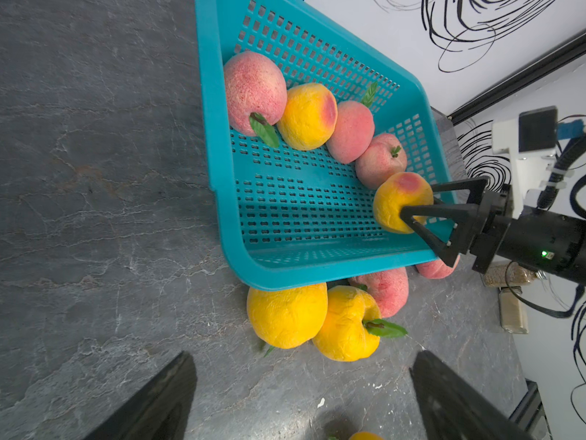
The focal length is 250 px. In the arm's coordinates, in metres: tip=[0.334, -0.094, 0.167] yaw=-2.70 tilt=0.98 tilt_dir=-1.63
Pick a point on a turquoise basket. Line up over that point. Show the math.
Turquoise basket: at (302, 234)
Spot straight below the gripper: (197, 337)
Offset right in the image ~ 0.108 m
Offset up in the image ~ 0.107 m
Image right, in the arm's axes = (cos(yaw), sin(yaw)) = (cos(-2.70), sin(-2.70)) = (-0.904, -0.427)
Image up, in the arm's axes = (-sin(yaw), cos(yaw)) = (0.427, -0.904)
Move = offset right * image right + offset up * image up = 0.108 * (-0.904, -0.427) + 0.107 * (0.427, -0.904) = (-0.052, -0.143) m
Target = tip + move = (0.334, -0.094) + (-0.052, -0.143) = (0.282, -0.237) m
Distance to move = sqrt((-0.052)**2 + (-0.143)**2) = 0.152 m
Lined up already (within 0.02 m)? 0.152 >= 0.02, so no
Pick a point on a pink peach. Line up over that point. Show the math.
Pink peach: at (348, 142)
Spot straight below the gripper: (197, 337)
Offset right in the image ~ 0.146 m
Offset up in the image ~ 0.221 m
Image right, in the arm's axes = (cos(yaw), sin(yaw)) = (cos(-2.70), sin(-2.70)) = (-0.904, -0.427)
Image up, in the arm's axes = (-sin(yaw), cos(yaw)) = (0.427, -0.904)
Move = offset right * image right + offset up * image up = 0.146 * (-0.904, -0.427) + 0.221 * (0.427, -0.904) = (-0.038, -0.262) m
Target = tip + move = (0.334, -0.094) + (-0.038, -0.262) = (0.296, -0.356) m
Distance to move = sqrt((-0.038)**2 + (-0.262)**2) = 0.265 m
Lined up already (within 0.02 m)? 0.265 >= 0.02, so no
